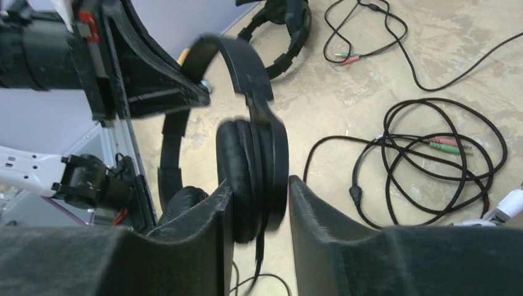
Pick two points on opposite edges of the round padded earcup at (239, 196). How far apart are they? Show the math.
True size ~ 6.2 cm
Endpoints: (231, 121), (244, 242)
Size in the image = sqrt((244 - 231)**2 + (242 - 121)**2) = 122 px
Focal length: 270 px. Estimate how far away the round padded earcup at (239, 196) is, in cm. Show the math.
Depth = focal length * true size / size in the image = 270 * 6.2 / 122 = 13.7 cm
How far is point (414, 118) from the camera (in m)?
0.383
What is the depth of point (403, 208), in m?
0.346
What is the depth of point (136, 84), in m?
0.231
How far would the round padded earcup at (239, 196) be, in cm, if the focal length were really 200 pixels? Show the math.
Depth = focal length * true size / size in the image = 200 * 6.2 / 122 = 10.2 cm
